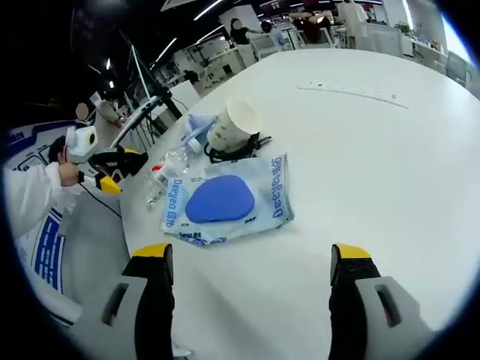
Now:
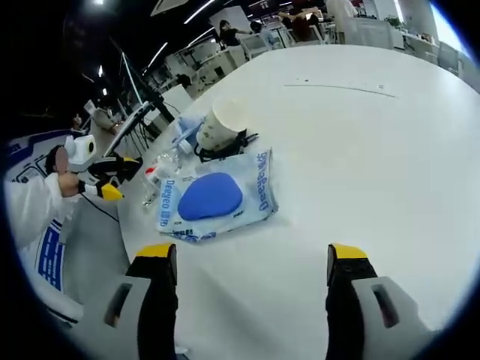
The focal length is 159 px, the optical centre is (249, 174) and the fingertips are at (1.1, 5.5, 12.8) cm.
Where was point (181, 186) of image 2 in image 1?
[190, 186]
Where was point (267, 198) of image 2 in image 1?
[282, 205]
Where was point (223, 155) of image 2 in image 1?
[235, 157]
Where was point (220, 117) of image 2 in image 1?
[234, 118]
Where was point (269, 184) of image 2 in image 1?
[285, 192]
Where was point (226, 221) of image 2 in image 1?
[237, 226]
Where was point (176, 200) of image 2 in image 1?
[184, 201]
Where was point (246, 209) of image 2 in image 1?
[259, 215]
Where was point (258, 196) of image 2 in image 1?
[272, 203]
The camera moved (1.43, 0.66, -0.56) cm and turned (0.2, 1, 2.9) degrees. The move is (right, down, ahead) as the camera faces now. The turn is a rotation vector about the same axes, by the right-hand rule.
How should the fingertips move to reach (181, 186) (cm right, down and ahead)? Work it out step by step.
Match in image 1: (190, 186)
Lens distortion: small
With the camera's turn undone = (190, 186) rotated by (-0.2, -1, -2.9) degrees = (188, 190)
Disparity in x = 188 - 181 = 7 px, too small to triangulate
Depth by eye ≈ 26.3 cm
Right of the camera ≈ -11.9 cm
Down from the camera ≈ 2.1 cm
Offset = (right, down, depth) - fingertips = (-11.9, 2.1, 26.3) - (1.1, 5.5, 12.8) = (-13.0, -3.4, 13.5) cm
Is that point where the fingertips would close? no
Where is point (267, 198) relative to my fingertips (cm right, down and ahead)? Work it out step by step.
Match in image 1: (282, 205)
Lens distortion: small
With the camera's turn undone = (282, 205) rotated by (-0.2, -1, -2.9) degrees = (281, 204)
Disparity in x = 281 - 267 = 14 px
Pixels from centre = 281 - 249 = 32 px
Depth = (focal length * move right - pixels from centre * move ahead) / disparity = (159 * 1.43 - 32 * (-0.56)) / 14 = (227.37 - (-17.92)) / 14 = 245.29 / 14 = 17.5 cm
Right of the camera = (x - centre x) * depth / focal length = (267 - 249) * 17.5 / 159 = 2.0 cm
Down from the camera = (y - centre y) * depth / focal length = (198 - 174) * 17.5 / 159 = 2.6 cm
Offset = (right, down, depth) - fingertips = (2.0, 2.6, 17.5) - (1.1, 5.5, 12.8) = (0.9, -2.9, 4.7) cm
Is that point where the fingertips would close? no
